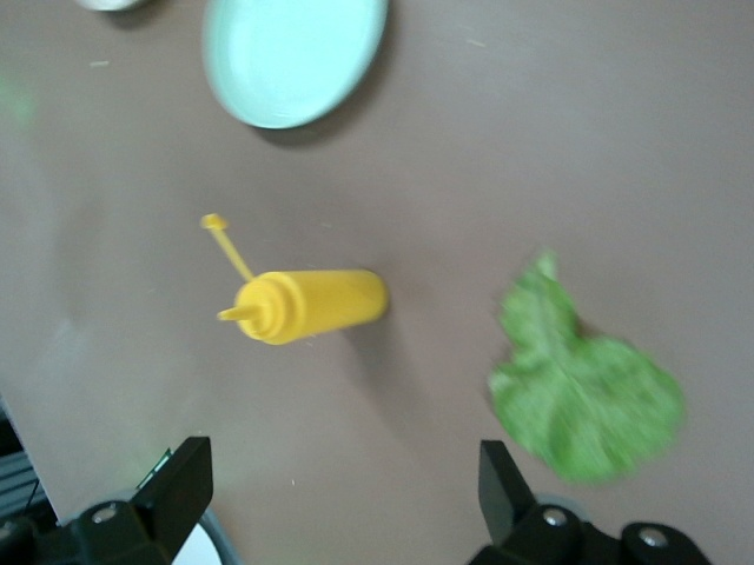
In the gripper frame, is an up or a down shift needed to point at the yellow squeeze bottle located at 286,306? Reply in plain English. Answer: In gripper coordinates, pointing straight at the yellow squeeze bottle located at 286,306 requires the gripper to move up.
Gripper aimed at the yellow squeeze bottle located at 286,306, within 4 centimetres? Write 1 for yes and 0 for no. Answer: 0
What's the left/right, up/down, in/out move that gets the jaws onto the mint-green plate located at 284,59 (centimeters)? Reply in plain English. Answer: 8.1 centimetres to the left, 24.9 centimetres up and 31.9 centimetres forward to get there.
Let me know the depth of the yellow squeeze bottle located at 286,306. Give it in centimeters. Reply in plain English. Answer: Its depth is about 28.3 centimetres.
